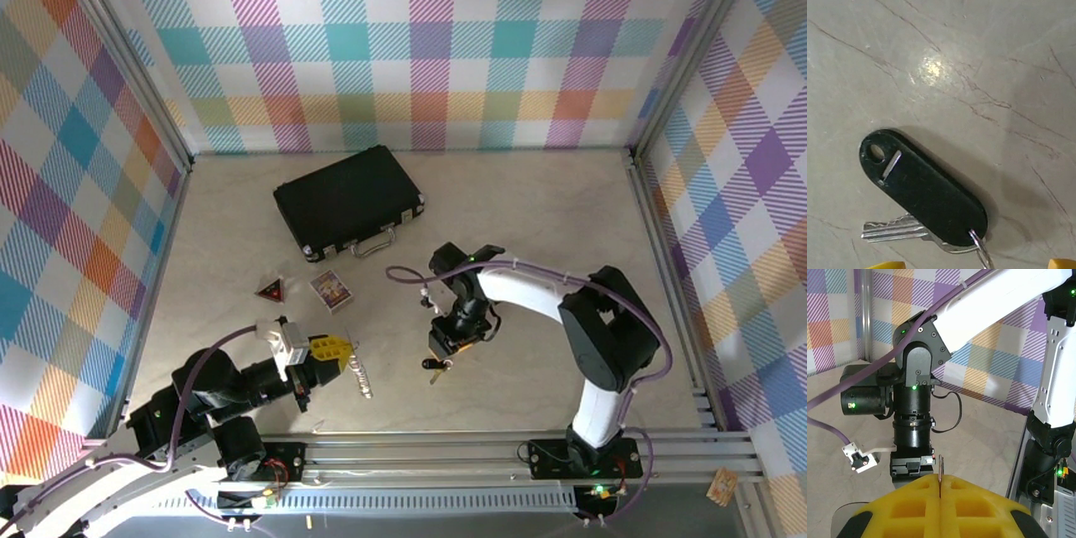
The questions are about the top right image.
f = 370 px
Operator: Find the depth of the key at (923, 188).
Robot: Roughly 11.6 cm.
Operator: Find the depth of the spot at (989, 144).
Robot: Roughly 10.2 cm.
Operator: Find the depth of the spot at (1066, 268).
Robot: Roughly 8.0 cm.
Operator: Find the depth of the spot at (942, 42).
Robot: Roughly 9.4 cm.
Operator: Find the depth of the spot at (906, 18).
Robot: Roughly 9.6 cm.
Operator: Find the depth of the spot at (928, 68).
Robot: Roughly 9.9 cm.
